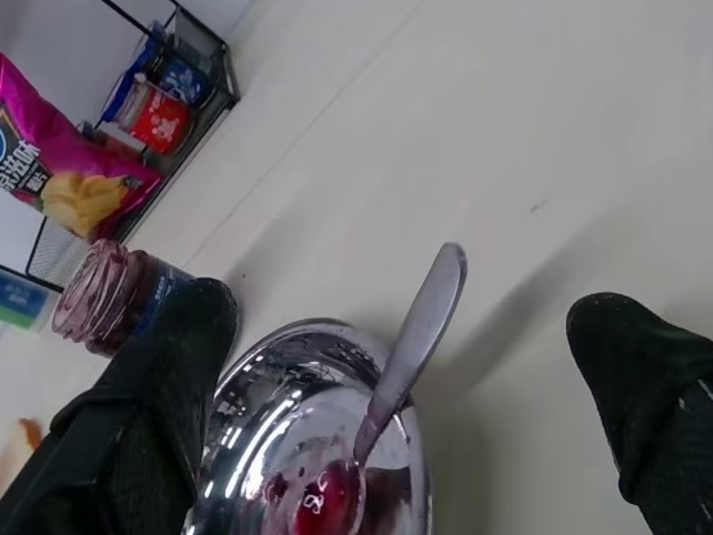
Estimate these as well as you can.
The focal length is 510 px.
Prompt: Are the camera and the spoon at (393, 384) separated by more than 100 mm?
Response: yes

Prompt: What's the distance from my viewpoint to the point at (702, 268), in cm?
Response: about 13.1 cm

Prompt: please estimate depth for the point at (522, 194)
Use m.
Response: about 0.185 m

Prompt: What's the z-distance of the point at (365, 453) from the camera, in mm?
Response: about 162 mm

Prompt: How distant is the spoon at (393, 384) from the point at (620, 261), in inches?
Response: about 2.9 in

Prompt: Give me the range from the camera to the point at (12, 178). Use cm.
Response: about 52.4 cm

